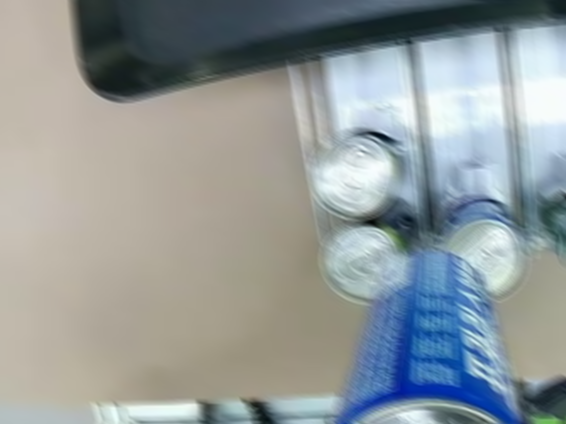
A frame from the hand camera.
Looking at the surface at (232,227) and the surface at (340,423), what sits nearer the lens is the surface at (340,423).
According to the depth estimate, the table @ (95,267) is 59.1 cm from the camera.
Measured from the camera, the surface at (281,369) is 55.4 cm away.
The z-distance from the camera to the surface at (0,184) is 60.7 cm.
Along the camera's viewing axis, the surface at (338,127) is 48.9 cm out.
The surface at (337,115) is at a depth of 48.8 cm.
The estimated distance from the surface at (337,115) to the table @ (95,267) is 28.3 cm.
